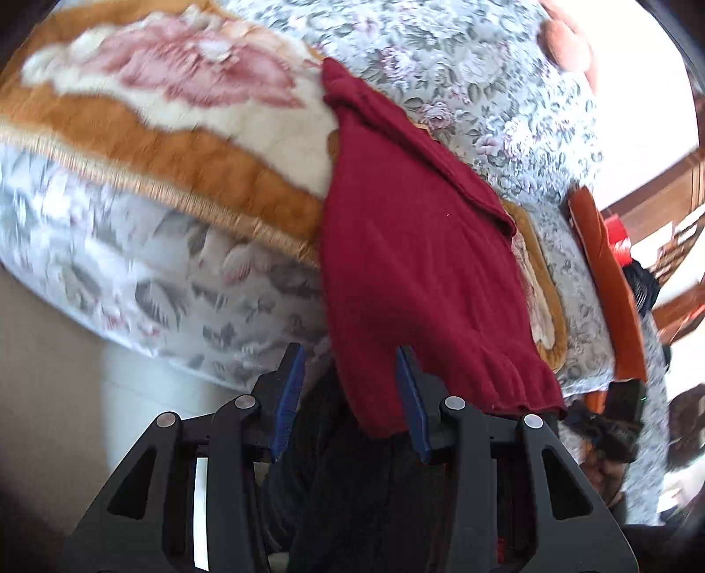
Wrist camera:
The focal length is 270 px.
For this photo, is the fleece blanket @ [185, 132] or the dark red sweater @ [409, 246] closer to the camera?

The fleece blanket.

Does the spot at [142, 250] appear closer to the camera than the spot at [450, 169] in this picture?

Yes.

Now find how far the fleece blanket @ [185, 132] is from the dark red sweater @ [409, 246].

0.201 metres.

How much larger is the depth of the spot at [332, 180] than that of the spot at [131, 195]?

0.082 metres.

